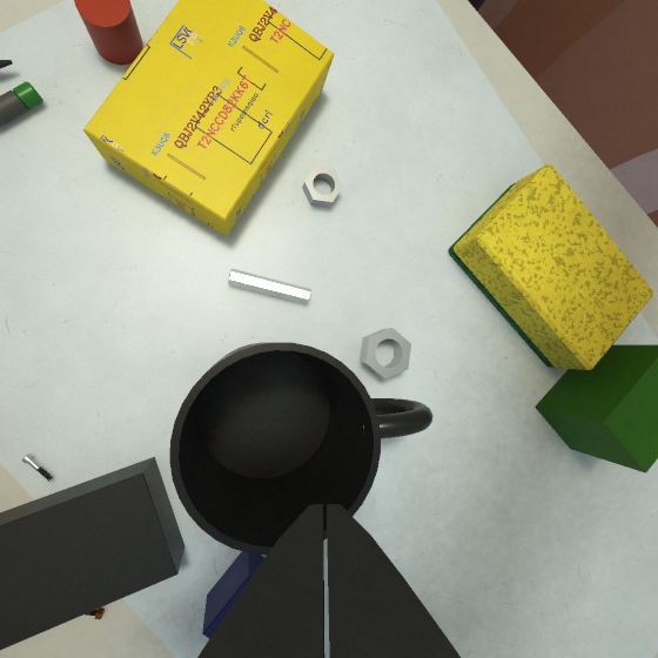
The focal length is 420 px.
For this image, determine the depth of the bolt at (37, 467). 208mm.
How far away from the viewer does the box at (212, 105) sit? 203mm.
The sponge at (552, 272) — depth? 238mm.
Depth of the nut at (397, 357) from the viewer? 246mm.
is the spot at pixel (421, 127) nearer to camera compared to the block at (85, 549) Nope.
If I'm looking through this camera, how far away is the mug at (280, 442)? 233mm.
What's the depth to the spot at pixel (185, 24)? 202mm.
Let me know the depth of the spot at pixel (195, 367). 229mm.
